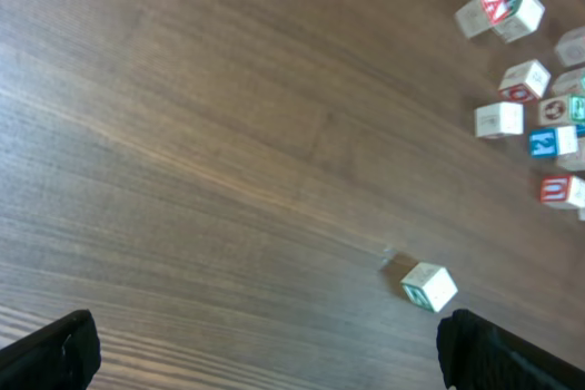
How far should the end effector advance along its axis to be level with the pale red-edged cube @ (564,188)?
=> Roughly 28.5 cm ahead of the tips.
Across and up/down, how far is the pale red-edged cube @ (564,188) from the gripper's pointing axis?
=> Shift 31.7 cm to the right and 8.7 cm down.
